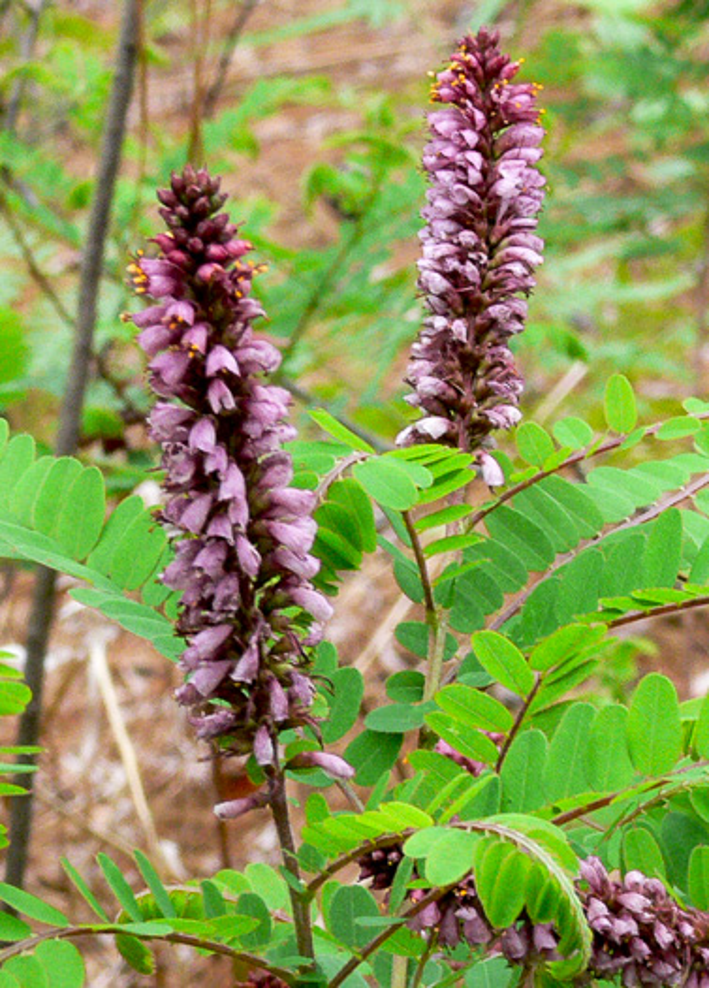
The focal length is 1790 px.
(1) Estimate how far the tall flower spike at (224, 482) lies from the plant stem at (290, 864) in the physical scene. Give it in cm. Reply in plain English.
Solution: Around 6.7 cm.
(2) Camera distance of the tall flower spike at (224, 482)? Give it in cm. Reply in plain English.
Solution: Approximately 27.3 cm.
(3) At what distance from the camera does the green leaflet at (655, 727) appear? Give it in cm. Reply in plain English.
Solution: I'd estimate 29.7 cm.
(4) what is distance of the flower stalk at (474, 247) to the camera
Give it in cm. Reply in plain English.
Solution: Estimated at 32.4 cm.
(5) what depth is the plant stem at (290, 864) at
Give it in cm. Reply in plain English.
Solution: The depth is 29.5 cm.
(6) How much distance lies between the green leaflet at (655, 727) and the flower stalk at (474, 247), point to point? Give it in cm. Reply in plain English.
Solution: Straight line: 9.2 cm.
